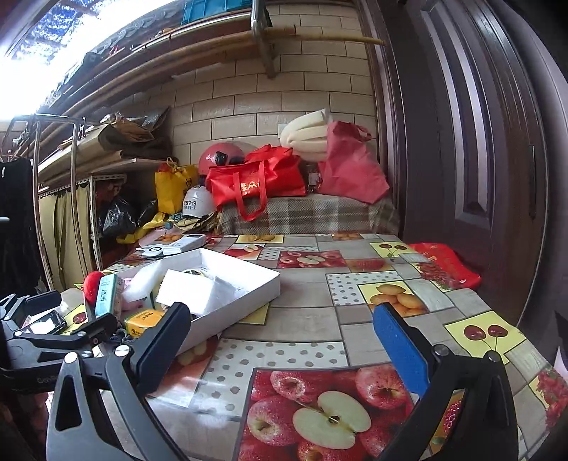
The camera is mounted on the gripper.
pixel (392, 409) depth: 13.8cm
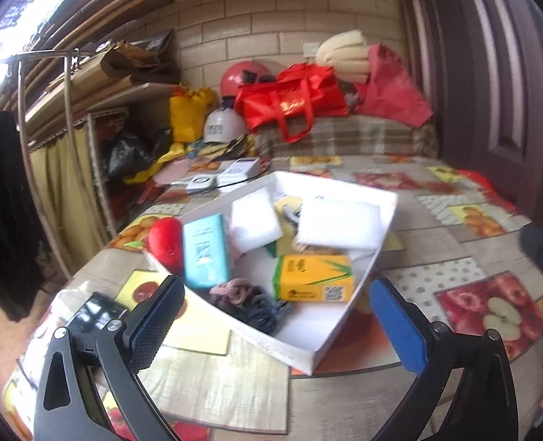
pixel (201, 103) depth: 87.1cm
